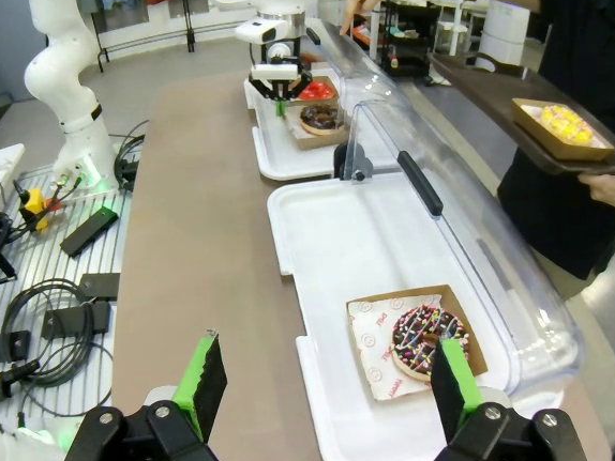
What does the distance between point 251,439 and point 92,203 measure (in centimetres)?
75.6

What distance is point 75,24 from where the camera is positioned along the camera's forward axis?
2.177 feet

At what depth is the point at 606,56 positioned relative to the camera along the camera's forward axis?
1.347 ft

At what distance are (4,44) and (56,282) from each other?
12.480ft

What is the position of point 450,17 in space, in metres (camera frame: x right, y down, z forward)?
(1.186, -1.789, 2.753)

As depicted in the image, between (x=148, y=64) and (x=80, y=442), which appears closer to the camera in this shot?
(x=80, y=442)

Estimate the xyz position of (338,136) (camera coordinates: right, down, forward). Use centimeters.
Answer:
(6.0, -18.6, 75.0)

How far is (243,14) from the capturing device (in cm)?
380.4

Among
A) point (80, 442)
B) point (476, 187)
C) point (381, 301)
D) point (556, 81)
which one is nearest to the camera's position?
point (80, 442)

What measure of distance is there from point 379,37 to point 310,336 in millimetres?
3000

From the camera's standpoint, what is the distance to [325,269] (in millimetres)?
538

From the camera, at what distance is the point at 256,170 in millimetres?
711

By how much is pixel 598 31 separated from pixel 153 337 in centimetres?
78.1

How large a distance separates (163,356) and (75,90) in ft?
2.178

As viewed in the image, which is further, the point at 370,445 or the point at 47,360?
the point at 47,360

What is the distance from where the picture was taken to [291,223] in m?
0.599

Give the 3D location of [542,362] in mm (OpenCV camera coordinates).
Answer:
(190, 104, 260)

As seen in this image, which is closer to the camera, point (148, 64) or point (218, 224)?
point (218, 224)

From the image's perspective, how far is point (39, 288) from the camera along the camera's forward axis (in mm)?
657

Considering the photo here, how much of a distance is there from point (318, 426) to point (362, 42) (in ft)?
10.900

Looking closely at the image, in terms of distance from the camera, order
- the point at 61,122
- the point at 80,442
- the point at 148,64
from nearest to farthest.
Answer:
the point at 80,442
the point at 61,122
the point at 148,64

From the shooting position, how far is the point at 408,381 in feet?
1.341

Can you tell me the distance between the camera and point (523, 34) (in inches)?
98.90
